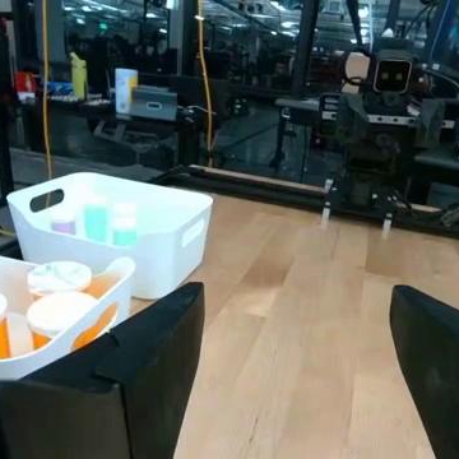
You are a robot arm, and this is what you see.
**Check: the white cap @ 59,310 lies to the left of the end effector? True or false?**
true

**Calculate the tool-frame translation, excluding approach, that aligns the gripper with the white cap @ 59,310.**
Shift 149 mm to the left and 90 mm down.

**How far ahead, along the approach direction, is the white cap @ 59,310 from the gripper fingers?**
Estimated 149 mm.

